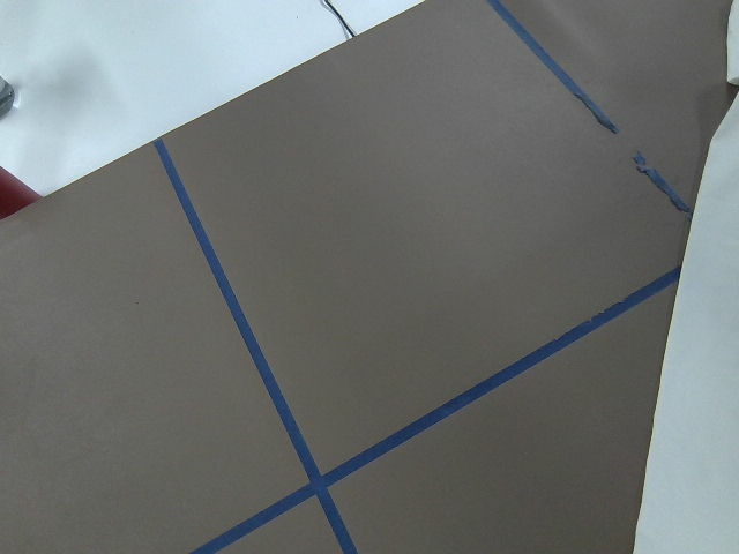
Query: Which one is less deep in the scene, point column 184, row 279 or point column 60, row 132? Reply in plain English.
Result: Between point column 184, row 279 and point column 60, row 132, the one more in the foreground is point column 184, row 279.
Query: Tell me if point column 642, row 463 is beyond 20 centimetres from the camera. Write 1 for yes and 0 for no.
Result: 1
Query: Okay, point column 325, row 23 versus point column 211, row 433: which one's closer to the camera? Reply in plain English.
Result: In the comparison between point column 325, row 23 and point column 211, row 433, the closer to the camera is point column 211, row 433.
